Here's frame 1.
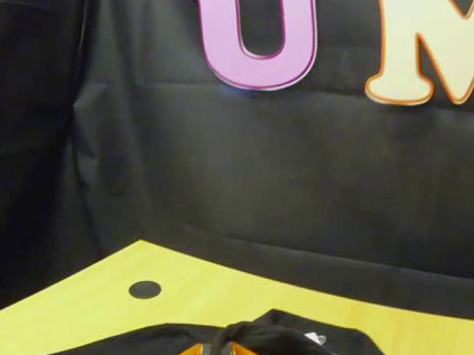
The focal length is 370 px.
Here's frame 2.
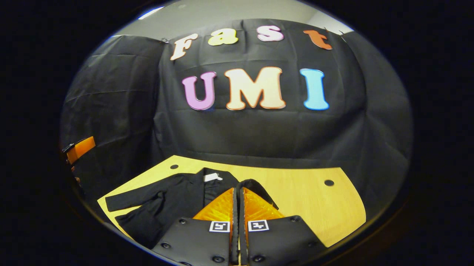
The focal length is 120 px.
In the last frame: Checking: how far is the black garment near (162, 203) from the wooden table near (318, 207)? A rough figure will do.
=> Roughly 56cm in a straight line.
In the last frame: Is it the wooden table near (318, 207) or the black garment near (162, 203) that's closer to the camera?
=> Pretty sure it's the wooden table.
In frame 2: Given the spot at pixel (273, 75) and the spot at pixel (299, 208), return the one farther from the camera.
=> The farther one is the spot at pixel (273, 75).
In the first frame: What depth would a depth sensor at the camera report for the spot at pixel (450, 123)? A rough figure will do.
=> Somewhere near 55cm.
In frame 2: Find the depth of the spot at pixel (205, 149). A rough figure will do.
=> Approximately 90cm.
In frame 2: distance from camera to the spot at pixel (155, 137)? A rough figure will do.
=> Somewhere near 97cm.
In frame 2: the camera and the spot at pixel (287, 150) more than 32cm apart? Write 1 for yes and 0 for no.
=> 1
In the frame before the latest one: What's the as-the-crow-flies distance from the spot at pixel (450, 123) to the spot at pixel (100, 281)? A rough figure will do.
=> Around 66cm.
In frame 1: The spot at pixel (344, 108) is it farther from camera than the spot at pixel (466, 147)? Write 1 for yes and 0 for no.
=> 1
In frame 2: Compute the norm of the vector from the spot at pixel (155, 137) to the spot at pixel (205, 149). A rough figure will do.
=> roughly 55cm
